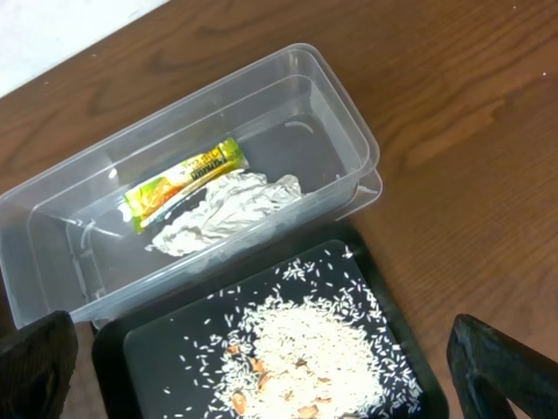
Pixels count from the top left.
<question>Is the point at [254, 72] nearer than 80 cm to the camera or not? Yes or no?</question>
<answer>yes</answer>
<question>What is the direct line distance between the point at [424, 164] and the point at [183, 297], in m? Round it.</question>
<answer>0.28 m</answer>
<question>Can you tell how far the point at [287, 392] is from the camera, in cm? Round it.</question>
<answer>34 cm</answer>
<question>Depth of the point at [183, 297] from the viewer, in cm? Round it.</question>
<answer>37 cm</answer>
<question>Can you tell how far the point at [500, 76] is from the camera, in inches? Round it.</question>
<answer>16 in</answer>
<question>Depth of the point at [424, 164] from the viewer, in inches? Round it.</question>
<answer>15 in</answer>
